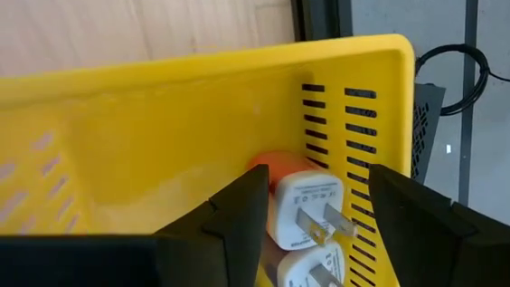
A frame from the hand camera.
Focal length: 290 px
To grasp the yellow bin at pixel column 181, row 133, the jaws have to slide left.
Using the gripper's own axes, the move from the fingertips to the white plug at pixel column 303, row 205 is 0.6 centimeters left, 1.3 centimeters down and 0.1 centimeters back.
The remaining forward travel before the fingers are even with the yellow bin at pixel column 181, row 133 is 1.9 centimeters.
